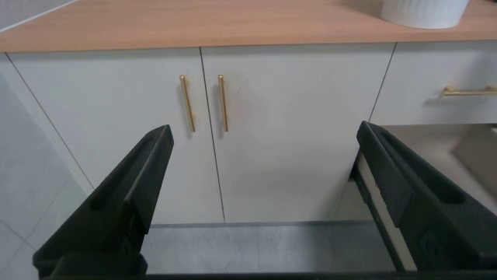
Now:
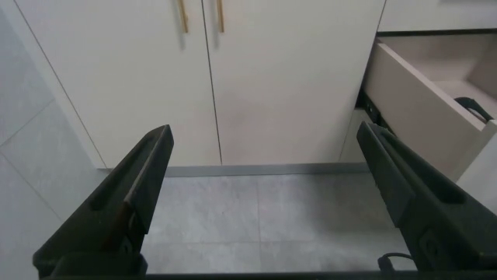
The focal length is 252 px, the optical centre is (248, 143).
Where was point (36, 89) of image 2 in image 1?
[56, 175]
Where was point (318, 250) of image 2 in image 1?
out of view
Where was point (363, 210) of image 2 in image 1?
[357, 264]
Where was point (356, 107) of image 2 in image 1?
[350, 178]
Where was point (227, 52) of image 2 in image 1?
[230, 141]
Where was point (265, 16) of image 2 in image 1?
[266, 115]
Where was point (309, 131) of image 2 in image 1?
[306, 195]
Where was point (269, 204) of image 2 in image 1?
[268, 257]
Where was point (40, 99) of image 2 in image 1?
[59, 182]
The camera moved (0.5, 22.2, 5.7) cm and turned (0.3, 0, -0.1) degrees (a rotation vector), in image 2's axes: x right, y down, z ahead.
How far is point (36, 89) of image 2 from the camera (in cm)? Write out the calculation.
Match in image 1: (56, 175)
Lens distortion: small
Without the rotation = (56, 175) rotated by (-0.3, 0, 0.1) degrees = (56, 176)
Shift in y = 176 - 89 = 87 px
Pixels from centre = 176 - 143 = 33 px
Depth = (focal length × move down - pixels from centre × move ahead) / shift = (252 × 22.2 - 33 × 5.7) / 87 = (5594.4 - 188.1) / 87 = 5406.3 / 87 = 62.1 cm
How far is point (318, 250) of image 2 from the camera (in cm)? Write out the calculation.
Match in image 1: out of view, so can't triangulate
Depth ≈ 75.4 cm
